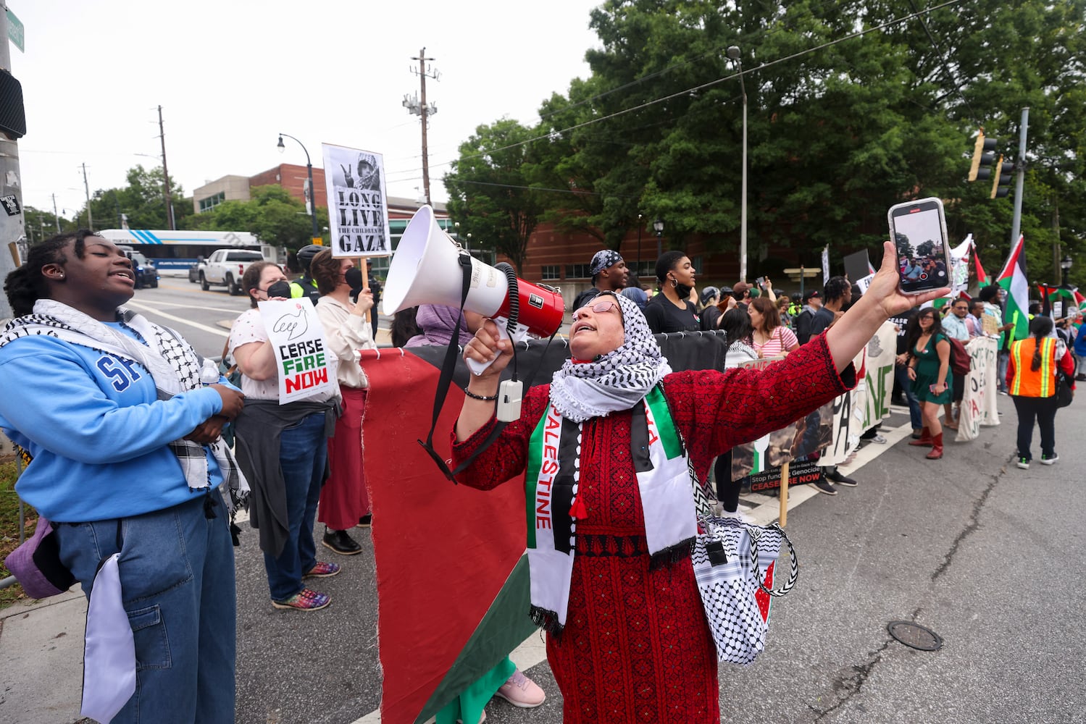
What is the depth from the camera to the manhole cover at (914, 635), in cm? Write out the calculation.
Edge pixels: (887, 624), (941, 646)
Physical size across the line of sight ~ 31.1 cm
Apparent size = sqrt((941 - 887)**2 + (646 - 624)**2) = 58 px
Focal length ~ 570 px
Distance = focal length * physical size / apparent size = 570 * 31.1 / 58 = 305.6 cm
